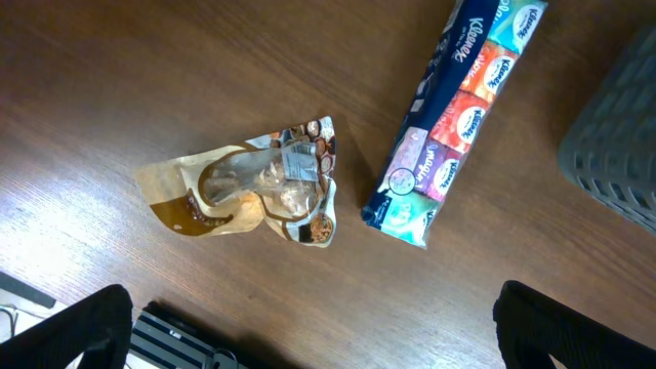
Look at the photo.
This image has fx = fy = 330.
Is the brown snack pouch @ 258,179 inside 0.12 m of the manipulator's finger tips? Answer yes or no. No
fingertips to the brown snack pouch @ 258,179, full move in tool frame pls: Left: 0.076 m; down: 0.079 m; forward: 0.252 m
